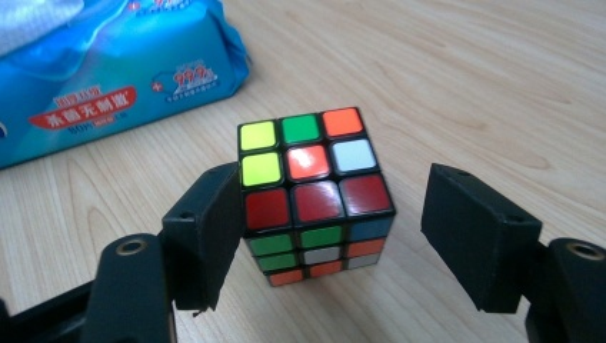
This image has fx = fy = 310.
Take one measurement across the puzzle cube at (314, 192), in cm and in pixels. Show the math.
Real size ≈ 7.5 cm
Opposite edges: (302, 114), (328, 273)
Size in the image = √((328 − 302)² + (273 − 114)²) = 161 px
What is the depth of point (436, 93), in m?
0.226
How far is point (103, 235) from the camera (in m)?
0.173
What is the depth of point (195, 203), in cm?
6.6
